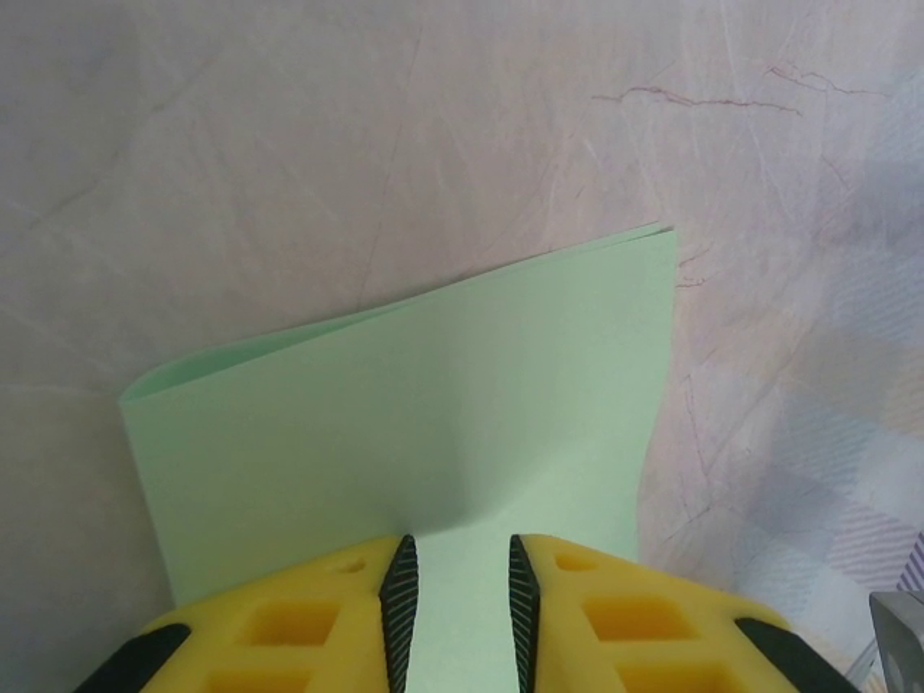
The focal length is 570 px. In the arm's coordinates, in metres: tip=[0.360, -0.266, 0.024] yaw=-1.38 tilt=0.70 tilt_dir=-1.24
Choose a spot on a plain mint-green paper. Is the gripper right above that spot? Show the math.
Plain mint-green paper: pixel (459, 415)
Going straight down, the gripper lands at: (439, 546)
Error right in the picture ~ 0.005 m
Error up in the picture ~ 0.024 m
Picture right, in the arm's axes = (cos(yaw), sin(yaw)) = (cos(-1.38), sin(-1.38)) = (0.190, -0.982)
Picture up, in the arm's axes = (-sin(yaw), cos(yaw)) = (0.982, 0.190)
Move = error right * picture right + error up * picture up = 0.005 * (0.190, -0.982) + 0.024 * (0.982, 0.190) = (0.025, 0.000) m
New position = tip + move = (0.360, -0.266) + (0.025, 0.000) = (0.385, -0.266) m
Distance to move = sqrt(0.025**2 + 0.000**2) = 0.025 m
Lined up (within 0.02 m)? 0.025 >= 0.02, so no
